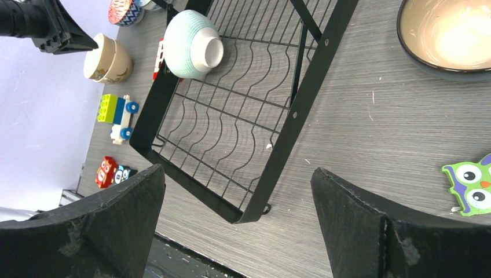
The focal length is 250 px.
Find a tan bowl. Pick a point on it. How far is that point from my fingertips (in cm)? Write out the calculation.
Where the fingertips would meet: pixel (237, 172), depth ≈ 14.9 cm
Tan bowl: pixel (99, 57), depth ≈ 57.8 cm
Forward = object depth - fingertip depth = 57.8 - 14.9 = 42.9 cm
Right of the fingertips ≈ -32.9 cm
Down from the fingertips ≈ -21.5 cm
Total distance = √(forward² + right² + down²) = √(42.9² + (-32.9)² + (-21.5)²) = 58.2 cm
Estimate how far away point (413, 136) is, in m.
0.274
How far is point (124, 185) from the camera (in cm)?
10.9
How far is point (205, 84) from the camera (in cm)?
47.5
